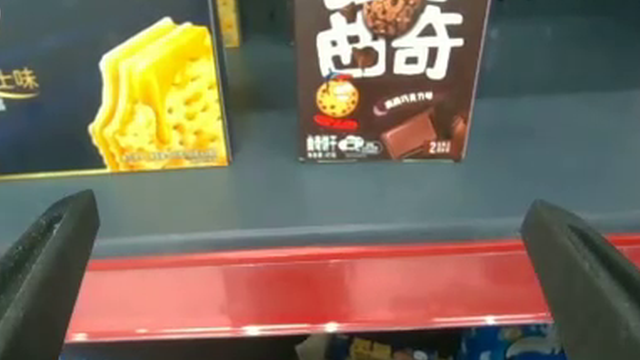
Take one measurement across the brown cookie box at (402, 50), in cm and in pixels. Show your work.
Real size ~ 9.0 cm
Opposite edges: (297, 50), (481, 50)
Apparent size = 481 - 297 = 184 px
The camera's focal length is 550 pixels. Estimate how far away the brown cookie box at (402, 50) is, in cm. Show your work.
Depth = focal length * real size / apparent size = 550 * 9.0 / 184 = 26.9 cm
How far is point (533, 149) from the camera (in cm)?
31.6
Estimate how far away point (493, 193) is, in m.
0.283
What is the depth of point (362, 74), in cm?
27.9
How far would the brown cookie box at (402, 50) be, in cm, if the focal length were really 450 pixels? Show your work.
Depth = focal length * real size / apparent size = 450 * 9.0 / 184 = 22.0 cm
